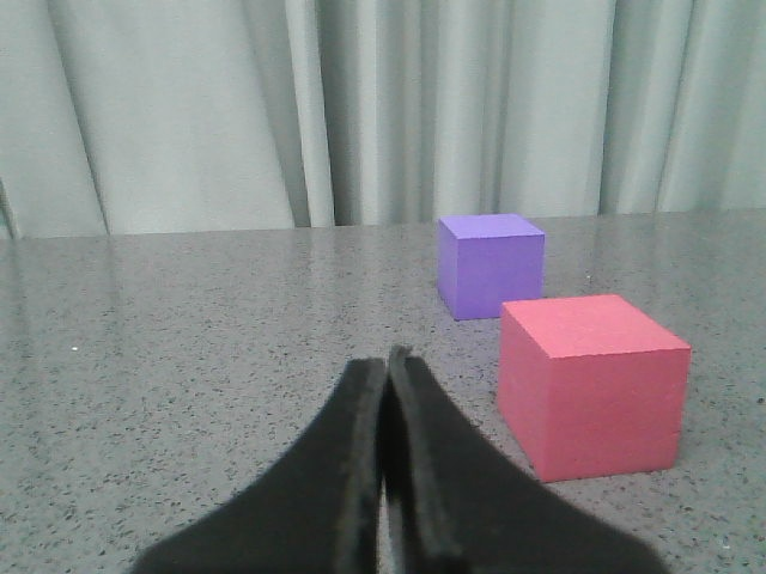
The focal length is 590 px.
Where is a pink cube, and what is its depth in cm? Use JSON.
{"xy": [591, 385], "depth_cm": 23.7}
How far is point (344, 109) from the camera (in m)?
0.637
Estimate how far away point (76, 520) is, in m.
0.233
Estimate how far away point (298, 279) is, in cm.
49.5
